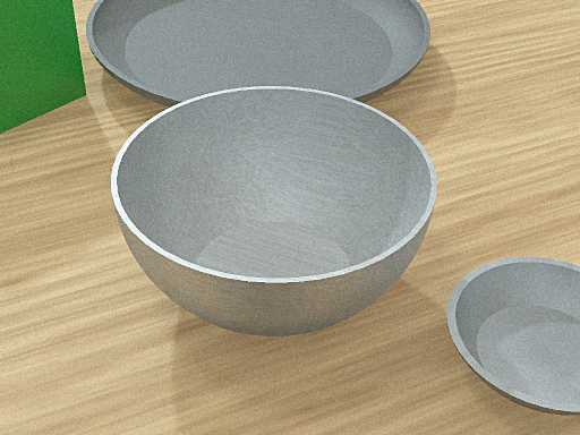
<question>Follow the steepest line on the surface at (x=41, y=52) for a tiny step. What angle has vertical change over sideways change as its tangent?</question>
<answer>approximately 90°</answer>
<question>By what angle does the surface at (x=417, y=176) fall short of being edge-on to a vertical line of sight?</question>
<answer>approximately 8°</answer>
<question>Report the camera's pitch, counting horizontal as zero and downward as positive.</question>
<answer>approximately 40°</answer>
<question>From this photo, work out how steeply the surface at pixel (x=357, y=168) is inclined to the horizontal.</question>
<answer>approximately 66°</answer>
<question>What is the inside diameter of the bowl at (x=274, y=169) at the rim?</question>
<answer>approximately 104 mm</answer>
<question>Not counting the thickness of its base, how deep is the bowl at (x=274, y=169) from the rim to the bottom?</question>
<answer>approximately 47 mm</answer>
